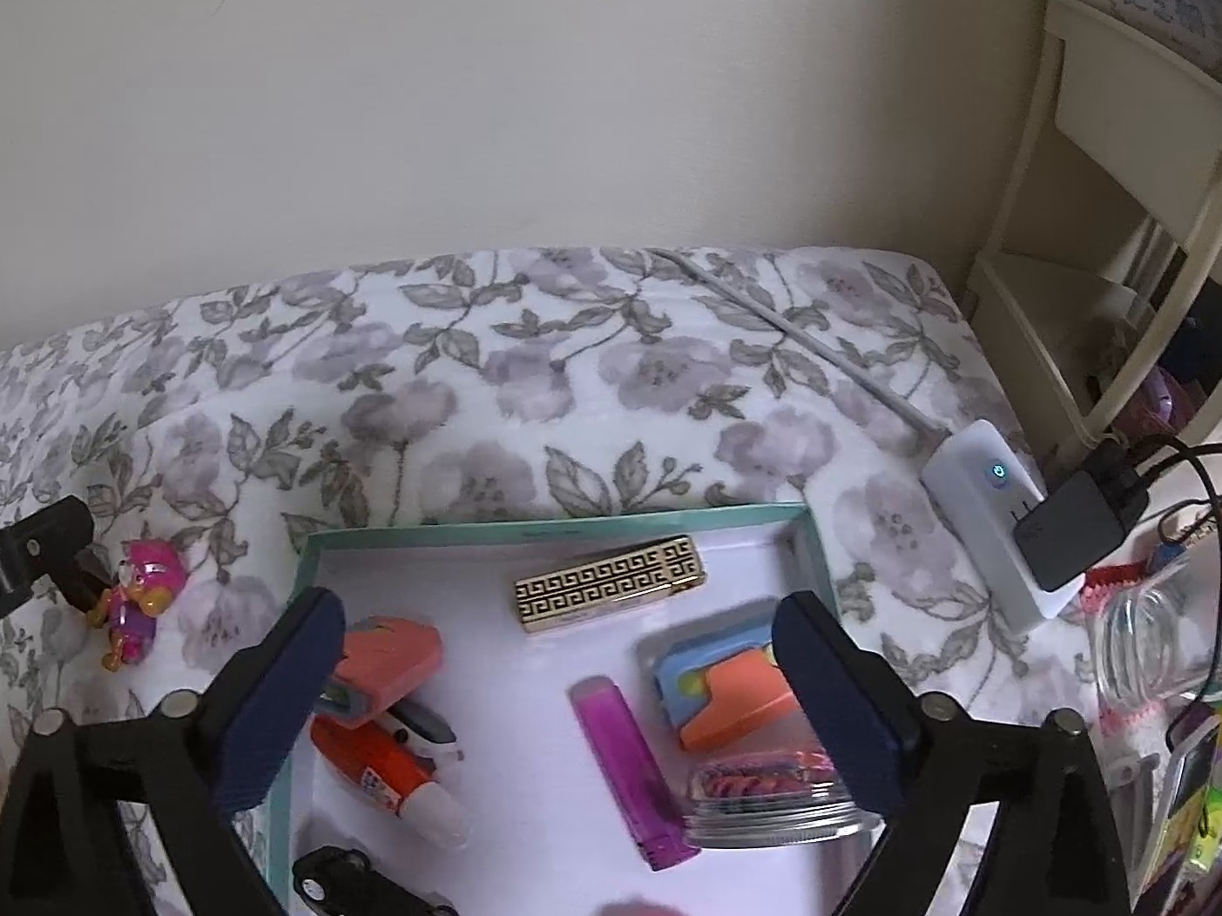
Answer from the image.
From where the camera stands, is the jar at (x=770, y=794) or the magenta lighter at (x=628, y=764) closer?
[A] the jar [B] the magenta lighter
[A] the jar
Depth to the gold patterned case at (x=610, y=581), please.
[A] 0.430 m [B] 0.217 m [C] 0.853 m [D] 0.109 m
[B] 0.217 m
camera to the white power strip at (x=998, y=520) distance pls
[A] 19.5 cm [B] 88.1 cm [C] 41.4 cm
[A] 19.5 cm
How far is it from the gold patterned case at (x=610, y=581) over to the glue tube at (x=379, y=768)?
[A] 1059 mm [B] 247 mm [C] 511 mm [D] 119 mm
[D] 119 mm
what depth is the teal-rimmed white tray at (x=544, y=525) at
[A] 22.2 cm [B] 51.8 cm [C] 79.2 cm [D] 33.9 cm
[A] 22.2 cm
